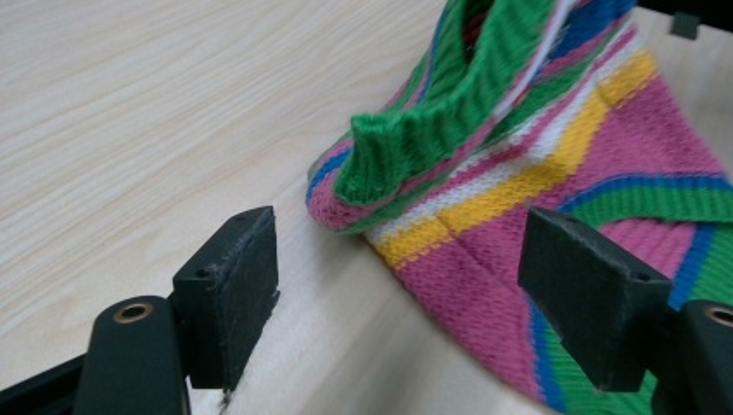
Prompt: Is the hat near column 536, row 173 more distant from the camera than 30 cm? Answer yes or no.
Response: no

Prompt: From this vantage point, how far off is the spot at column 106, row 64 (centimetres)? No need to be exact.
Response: ~25 cm

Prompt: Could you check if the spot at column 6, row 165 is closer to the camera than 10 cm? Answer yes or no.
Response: no

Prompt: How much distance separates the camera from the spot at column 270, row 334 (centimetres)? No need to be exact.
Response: ~14 cm

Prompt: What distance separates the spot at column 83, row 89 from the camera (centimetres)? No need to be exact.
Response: ~23 cm

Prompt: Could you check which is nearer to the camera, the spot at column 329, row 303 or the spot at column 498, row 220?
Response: the spot at column 329, row 303

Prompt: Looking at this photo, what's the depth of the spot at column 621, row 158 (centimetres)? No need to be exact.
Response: ~21 cm

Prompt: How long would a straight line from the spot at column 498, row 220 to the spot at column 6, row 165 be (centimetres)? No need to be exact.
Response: ~25 cm

